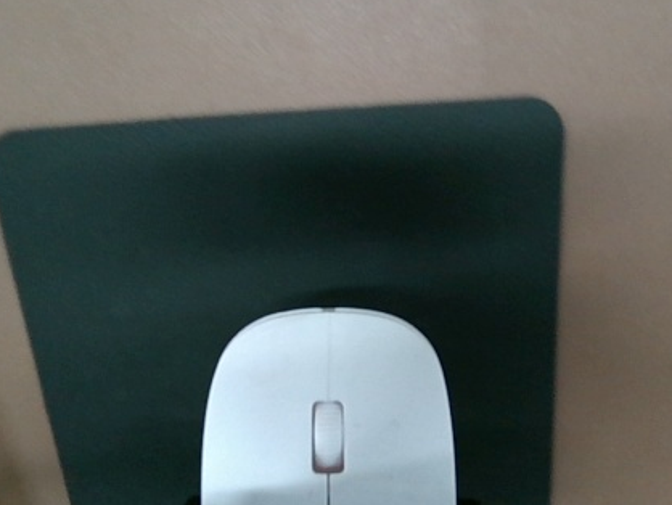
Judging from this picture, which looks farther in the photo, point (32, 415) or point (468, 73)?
point (32, 415)

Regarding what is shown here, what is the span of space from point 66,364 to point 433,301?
0.383 ft

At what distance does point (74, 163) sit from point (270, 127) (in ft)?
0.187

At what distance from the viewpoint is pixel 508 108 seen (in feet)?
0.564

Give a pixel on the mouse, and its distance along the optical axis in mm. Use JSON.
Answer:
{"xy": [330, 489], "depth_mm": 135}

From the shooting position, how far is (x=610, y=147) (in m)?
0.174

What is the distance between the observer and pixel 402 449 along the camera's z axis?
0.137 metres

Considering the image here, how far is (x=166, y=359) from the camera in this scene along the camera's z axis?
7.75 inches

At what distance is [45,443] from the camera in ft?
0.679

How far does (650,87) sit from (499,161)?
0.045 m

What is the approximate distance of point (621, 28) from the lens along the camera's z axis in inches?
6.53

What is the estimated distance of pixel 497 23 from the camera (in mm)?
167

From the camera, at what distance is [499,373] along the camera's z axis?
0.631 feet

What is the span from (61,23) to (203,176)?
53 millimetres

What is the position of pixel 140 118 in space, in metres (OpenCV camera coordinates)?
(-0.054, -0.037, 0.178)

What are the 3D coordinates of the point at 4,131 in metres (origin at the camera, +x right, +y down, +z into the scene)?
(-0.093, -0.034, 0.181)

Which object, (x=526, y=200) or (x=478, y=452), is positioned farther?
(x=478, y=452)

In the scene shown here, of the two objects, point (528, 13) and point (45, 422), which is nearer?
point (528, 13)
